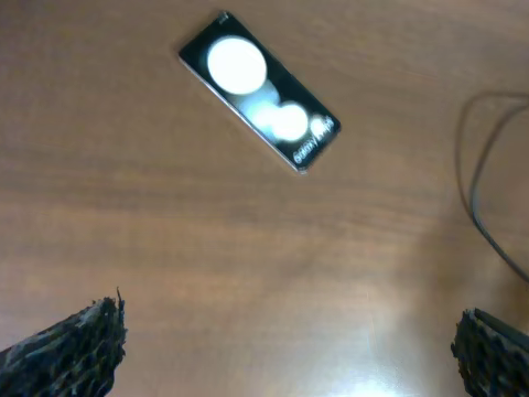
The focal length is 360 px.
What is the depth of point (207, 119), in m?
0.344
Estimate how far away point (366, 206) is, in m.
0.383
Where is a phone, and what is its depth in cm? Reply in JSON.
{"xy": [228, 60], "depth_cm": 35.0}
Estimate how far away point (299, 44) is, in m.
0.381
